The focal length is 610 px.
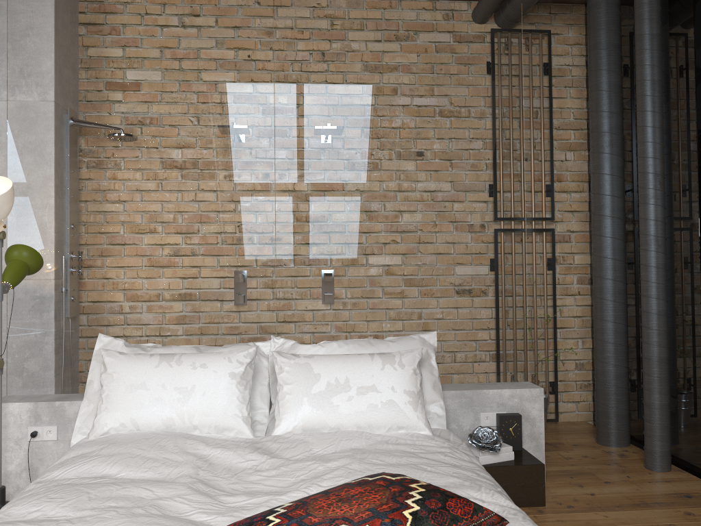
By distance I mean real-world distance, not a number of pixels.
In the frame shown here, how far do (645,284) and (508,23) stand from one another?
167 centimetres

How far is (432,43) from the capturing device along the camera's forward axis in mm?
3420

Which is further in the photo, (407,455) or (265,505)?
(407,455)

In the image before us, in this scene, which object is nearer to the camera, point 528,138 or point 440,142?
point 440,142

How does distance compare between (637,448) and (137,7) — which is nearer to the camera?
(137,7)

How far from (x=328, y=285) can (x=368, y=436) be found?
98 centimetres

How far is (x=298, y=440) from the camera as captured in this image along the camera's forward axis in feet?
8.42

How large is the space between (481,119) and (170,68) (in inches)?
68.7

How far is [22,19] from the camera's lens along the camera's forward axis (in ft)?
10.6

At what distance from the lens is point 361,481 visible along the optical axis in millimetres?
1694

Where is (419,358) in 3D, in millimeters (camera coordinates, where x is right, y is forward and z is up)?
(333, 2910, -458)

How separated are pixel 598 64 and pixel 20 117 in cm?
346

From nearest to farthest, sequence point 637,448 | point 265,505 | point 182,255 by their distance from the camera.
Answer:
1. point 265,505
2. point 182,255
3. point 637,448

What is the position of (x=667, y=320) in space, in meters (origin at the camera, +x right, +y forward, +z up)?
(1.76, 3.38, -0.32)

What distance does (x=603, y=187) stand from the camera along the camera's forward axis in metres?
3.89

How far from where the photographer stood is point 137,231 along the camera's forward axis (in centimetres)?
326

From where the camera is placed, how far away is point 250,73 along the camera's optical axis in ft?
10.9

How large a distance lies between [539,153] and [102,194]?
118 inches

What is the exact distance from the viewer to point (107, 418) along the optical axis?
261 centimetres

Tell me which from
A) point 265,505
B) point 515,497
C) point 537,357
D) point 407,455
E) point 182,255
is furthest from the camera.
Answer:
point 537,357

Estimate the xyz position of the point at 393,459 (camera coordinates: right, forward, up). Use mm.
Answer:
(158, 2244, -725)

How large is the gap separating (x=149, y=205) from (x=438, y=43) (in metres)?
1.84

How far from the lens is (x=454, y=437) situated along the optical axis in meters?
2.81
